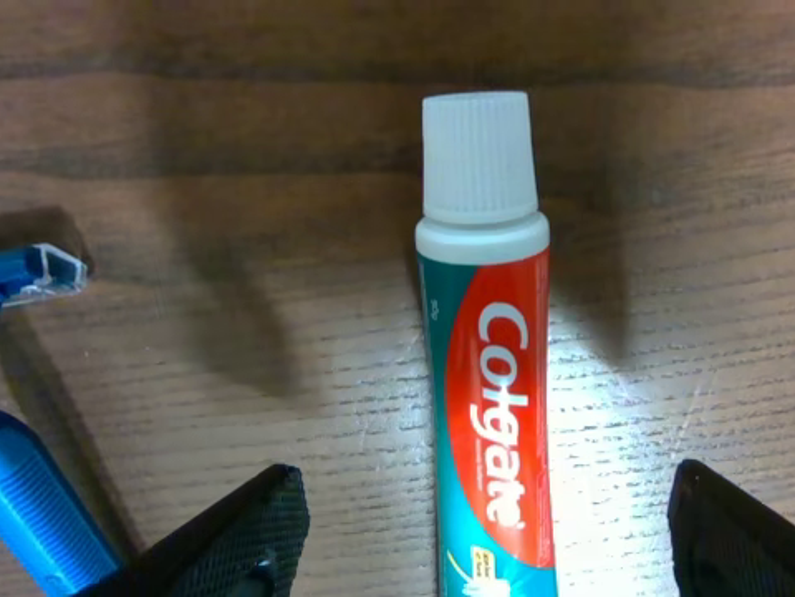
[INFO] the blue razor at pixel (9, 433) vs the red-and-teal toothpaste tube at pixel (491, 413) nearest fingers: the red-and-teal toothpaste tube
